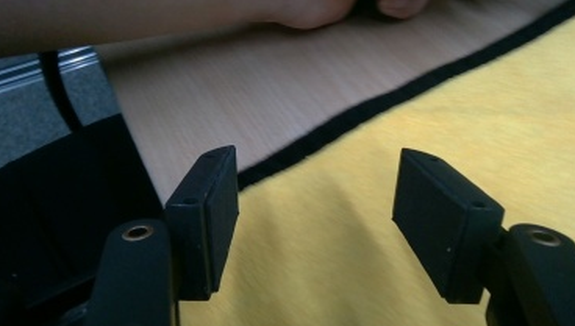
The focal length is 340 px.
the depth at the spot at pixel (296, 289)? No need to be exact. It's 0.12 metres away.
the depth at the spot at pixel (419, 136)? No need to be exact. It's 0.15 metres away.
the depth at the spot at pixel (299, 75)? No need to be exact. It's 0.17 metres away.
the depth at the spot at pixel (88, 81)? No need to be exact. It's 1.01 metres away.
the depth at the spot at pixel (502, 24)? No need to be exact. It's 0.19 metres away.
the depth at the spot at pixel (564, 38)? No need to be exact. It's 0.18 metres away.
